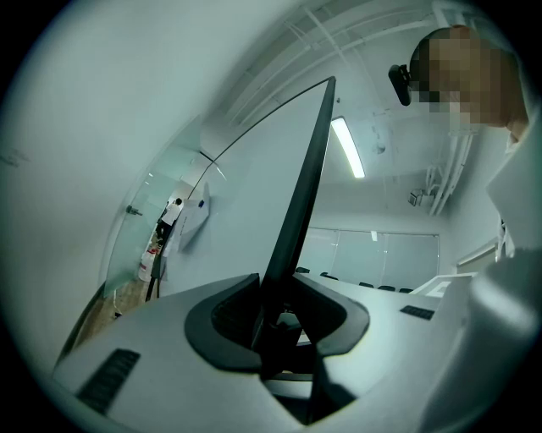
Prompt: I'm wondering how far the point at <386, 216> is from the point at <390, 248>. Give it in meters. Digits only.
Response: 0.74

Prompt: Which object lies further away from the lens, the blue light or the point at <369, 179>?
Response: No blue light visible.

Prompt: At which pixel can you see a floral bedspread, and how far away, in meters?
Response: Not found.

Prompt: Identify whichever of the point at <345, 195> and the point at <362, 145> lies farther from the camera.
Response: point at <345, 195>

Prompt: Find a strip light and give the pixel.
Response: <347, 148>

